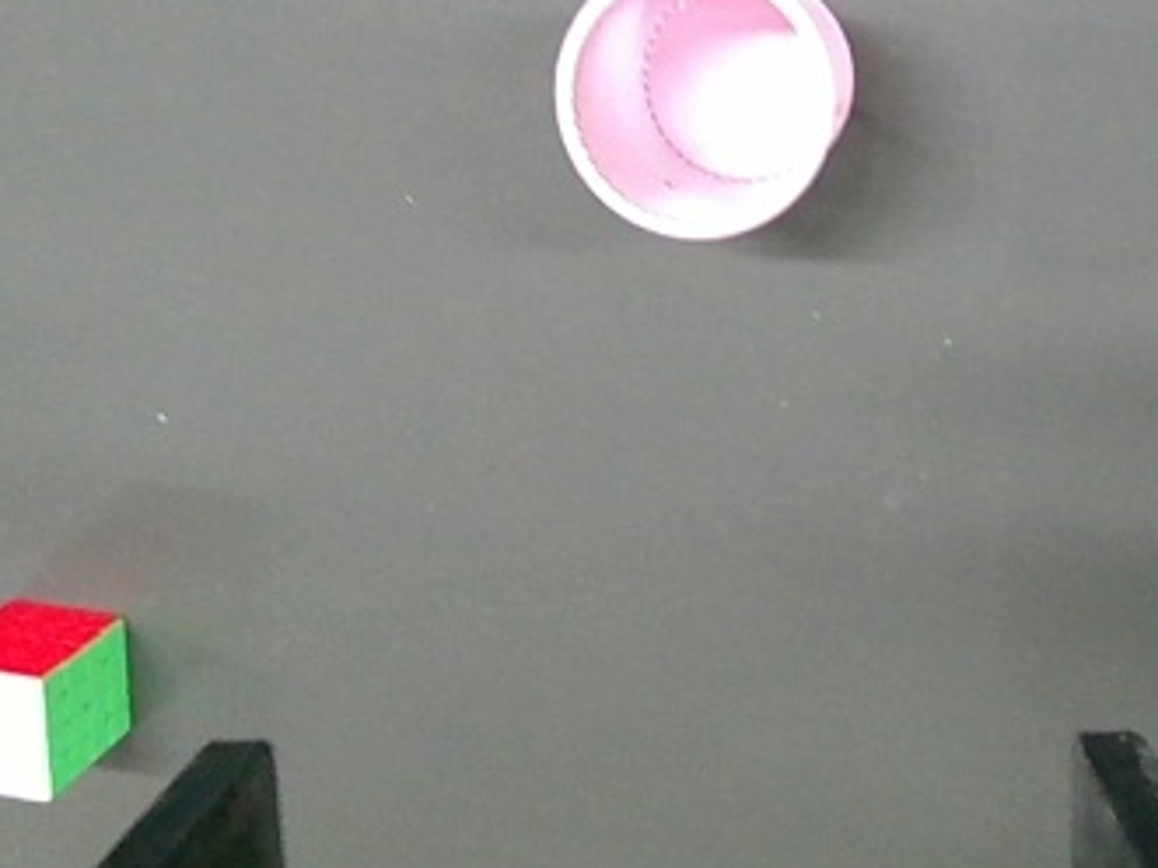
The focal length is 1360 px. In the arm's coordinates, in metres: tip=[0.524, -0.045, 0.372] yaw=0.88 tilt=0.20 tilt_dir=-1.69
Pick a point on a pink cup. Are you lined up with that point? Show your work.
Pink cup: at (704, 85)
Where the gripper would land: (902, 286)
Error right in the image: about -0.074 m
Error up in the image: about 0.077 m
Image right, in the arm's axes = (cos(yaw), sin(yaw)) = (cos(0.88), sin(0.88)) = (0.637, 0.771)
Image up, in the arm's axes = (-sin(yaw), cos(yaw)) = (-0.771, 0.637)
Move = error right * image right + error up * image up = -0.074 * (0.637, 0.771) + 0.077 * (-0.771, 0.637) = (-0.107, -0.008) m
Goal = tip + move = (0.524, -0.045) + (-0.107, -0.008) = (0.417, -0.053) m
Length of the move = sqrt((-0.107)^2 + (-0.008)^2) = 0.107 m
Lined up (within 0.02 m)? 0.107 >= 0.02, so no
